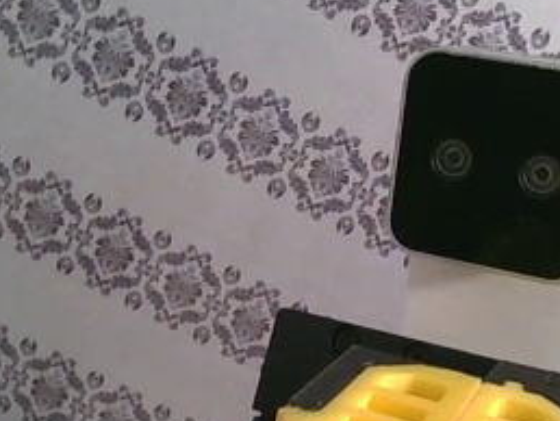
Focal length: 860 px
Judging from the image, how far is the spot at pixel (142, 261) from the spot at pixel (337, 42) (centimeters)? 22.5 cm
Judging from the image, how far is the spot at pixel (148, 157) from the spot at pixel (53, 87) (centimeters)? 8.5 cm
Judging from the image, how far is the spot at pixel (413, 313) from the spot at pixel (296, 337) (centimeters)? 2.7 cm
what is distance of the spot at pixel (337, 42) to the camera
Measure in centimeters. 64.7 cm
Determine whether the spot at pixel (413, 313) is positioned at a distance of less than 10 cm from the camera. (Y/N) N
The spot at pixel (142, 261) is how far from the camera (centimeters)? 68.8 cm
